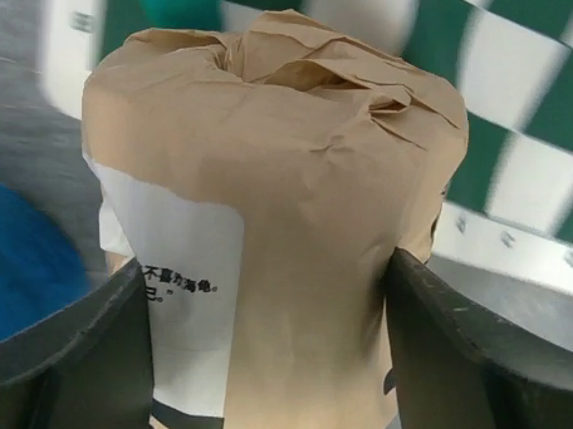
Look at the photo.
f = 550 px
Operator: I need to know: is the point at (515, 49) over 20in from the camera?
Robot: No.
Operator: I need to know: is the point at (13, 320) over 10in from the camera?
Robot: No.
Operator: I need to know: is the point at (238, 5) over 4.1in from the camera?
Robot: Yes.
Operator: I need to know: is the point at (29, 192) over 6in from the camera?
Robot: Yes.
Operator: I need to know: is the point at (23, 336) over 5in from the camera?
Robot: No.
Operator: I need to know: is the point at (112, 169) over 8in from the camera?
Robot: No.
